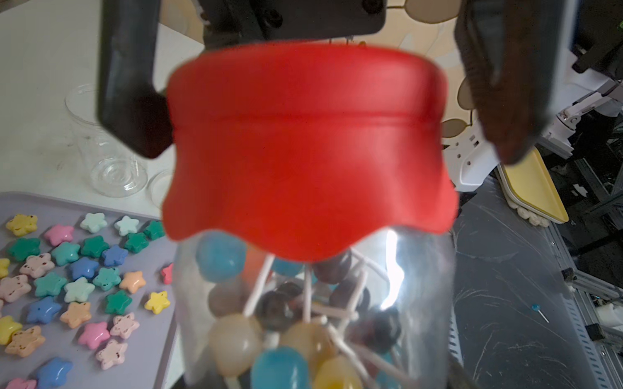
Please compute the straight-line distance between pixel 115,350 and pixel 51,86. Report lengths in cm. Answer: Roughly 37.4 cm.
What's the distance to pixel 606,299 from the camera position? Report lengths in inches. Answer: Close to 25.6 in.
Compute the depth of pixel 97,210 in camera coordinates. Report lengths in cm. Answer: Pixel 97,210 sits about 34.9 cm away.
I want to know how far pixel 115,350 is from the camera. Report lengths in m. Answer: 0.279 m, roughly.
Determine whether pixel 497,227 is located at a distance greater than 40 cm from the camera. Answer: yes
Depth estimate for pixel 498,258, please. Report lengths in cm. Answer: About 58.4 cm.
